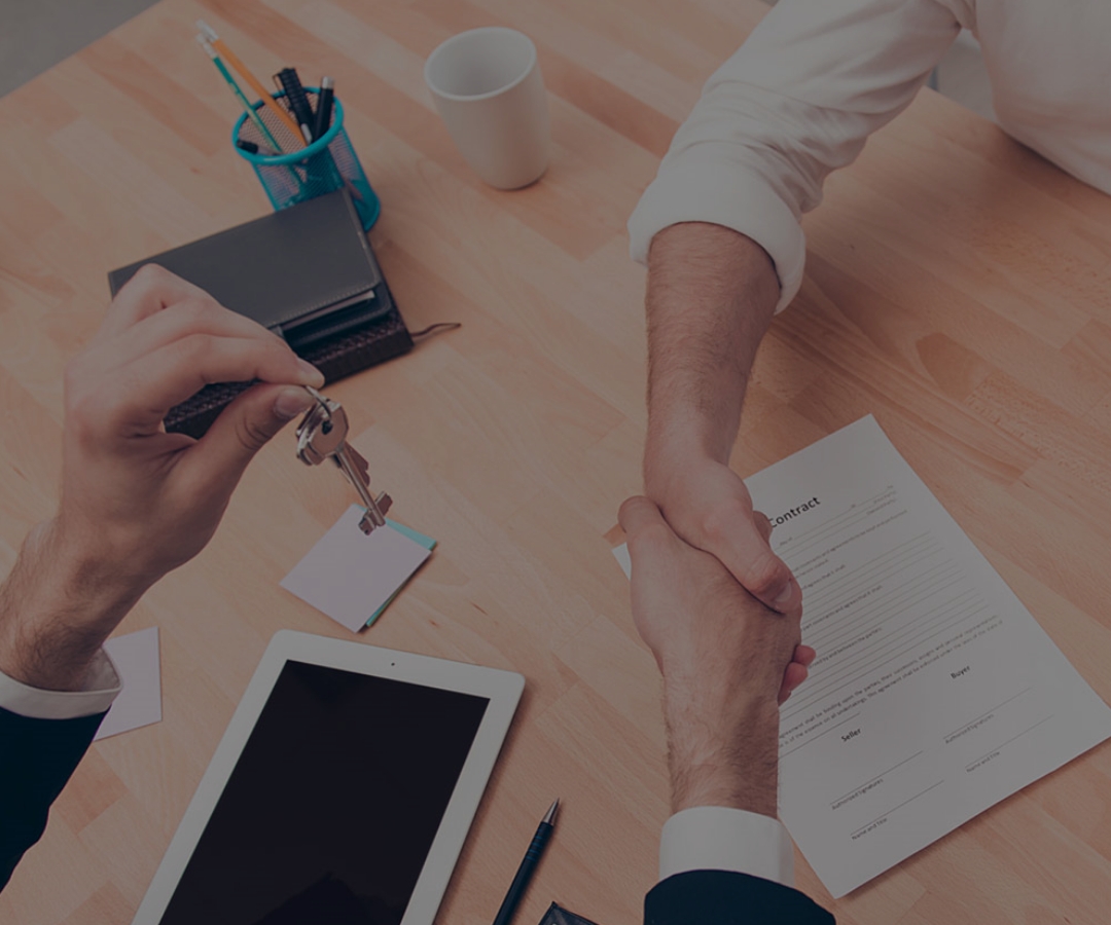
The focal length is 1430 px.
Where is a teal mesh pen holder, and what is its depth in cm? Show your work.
Pixel: (306, 161)
Edges: (236, 124), (381, 207)
Size in pixels = √((381 − 236)² + (207 − 124)²) = 167 px
Real size ≈ 12.1 cm
Distance = focal length × real size ÷ size in pixels = 1430 × 12.1 ÷ 167 = 103.6 cm
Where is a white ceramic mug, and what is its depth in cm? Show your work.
Pixel: (492, 104)
Edges: (468, 32), (523, 185)
Size in pixels = √((523 − 468)² + (185 − 32)²) = 163 px
Real size ≈ 11.5 cm
Distance = focal length × real size ÷ size in pixels = 1430 × 11.5 ÷ 163 = 100.9 cm
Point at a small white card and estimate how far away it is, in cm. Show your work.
Pixel: (355, 569)
Edges: (296, 595), (419, 543)
Size in pixels = √((419 − 296)² + (595 − 543)²) = 134 px
Real size ≈ 8.5 cm
Distance = focal length × real size ÷ size in pixels = 1430 × 8.5 ÷ 134 = 90.7 cm
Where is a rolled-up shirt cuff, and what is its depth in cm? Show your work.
Pixel: (724, 210)
Edges: (644, 190), (804, 244)
Size in pixels = √((804 − 644)² + (244 − 190)²) = 169 px
Real size ≈ 11.0 cm
Distance = focal length × real size ÷ size in pixels = 1430 × 11.0 ÷ 169 = 93.1 cm
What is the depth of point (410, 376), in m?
0.99
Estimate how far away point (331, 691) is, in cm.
86.4
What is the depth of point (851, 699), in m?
0.82
